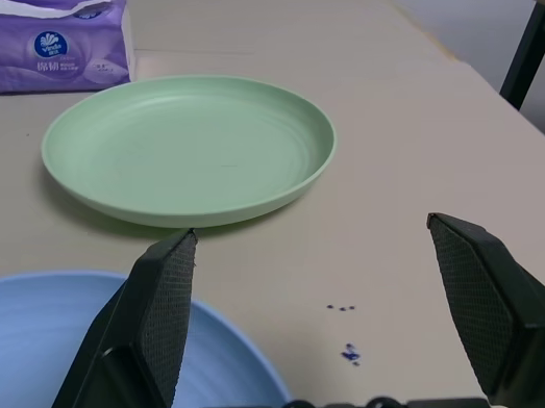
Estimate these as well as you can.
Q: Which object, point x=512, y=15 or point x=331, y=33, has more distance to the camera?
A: point x=512, y=15
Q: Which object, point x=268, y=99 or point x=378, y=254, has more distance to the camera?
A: point x=268, y=99
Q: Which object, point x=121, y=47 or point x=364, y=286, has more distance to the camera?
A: point x=121, y=47
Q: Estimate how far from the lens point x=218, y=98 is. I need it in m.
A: 0.363 m
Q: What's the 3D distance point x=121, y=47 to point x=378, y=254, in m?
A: 0.289 m
